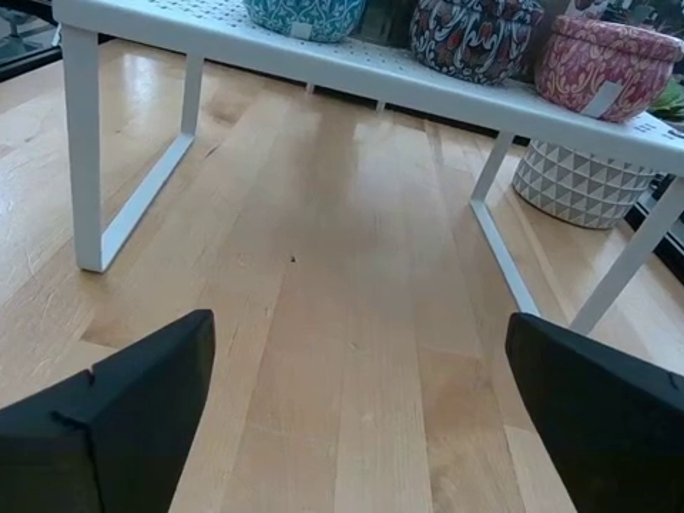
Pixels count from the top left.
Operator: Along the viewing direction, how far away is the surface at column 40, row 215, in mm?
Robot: Approx. 304 millimeters.
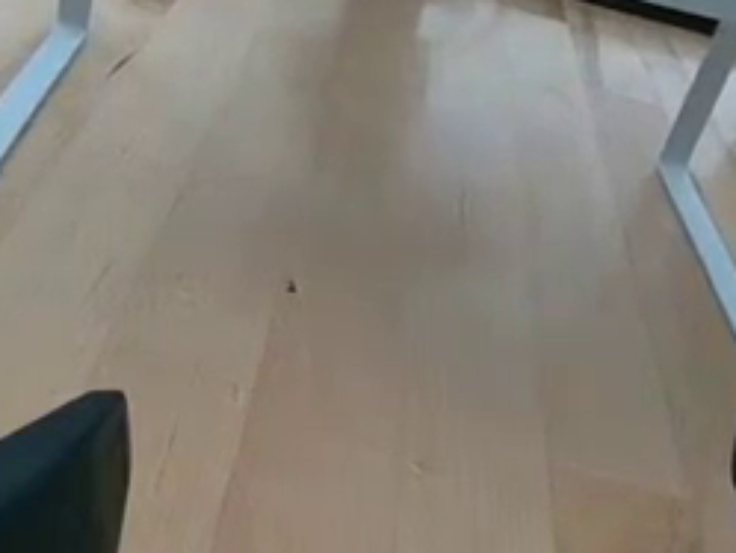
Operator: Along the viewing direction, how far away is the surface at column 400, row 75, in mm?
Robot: Approx. 504 millimeters.
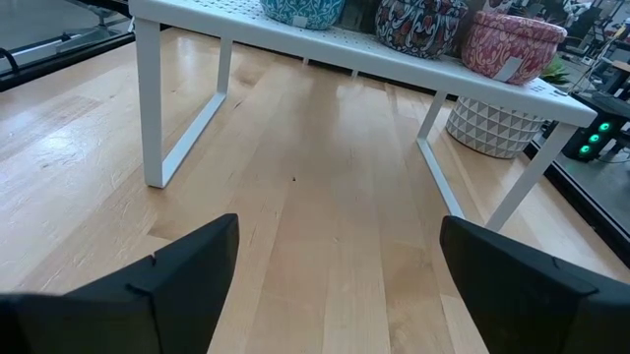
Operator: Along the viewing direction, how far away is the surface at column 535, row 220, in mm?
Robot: Approx. 383 millimeters.
